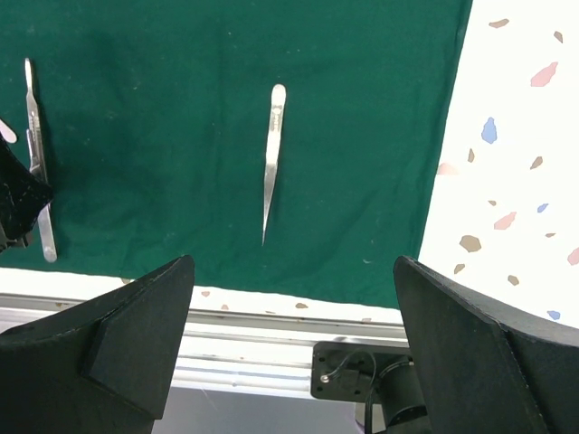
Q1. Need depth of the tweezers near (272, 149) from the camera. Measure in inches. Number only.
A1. 11.8

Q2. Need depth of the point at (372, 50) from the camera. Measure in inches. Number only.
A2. 10.6

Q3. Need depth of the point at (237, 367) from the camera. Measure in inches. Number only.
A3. 15.3

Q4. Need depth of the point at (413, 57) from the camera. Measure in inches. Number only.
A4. 10.6

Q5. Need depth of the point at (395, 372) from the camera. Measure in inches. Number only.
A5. 13.7

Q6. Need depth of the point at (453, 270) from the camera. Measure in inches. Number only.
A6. 13.1

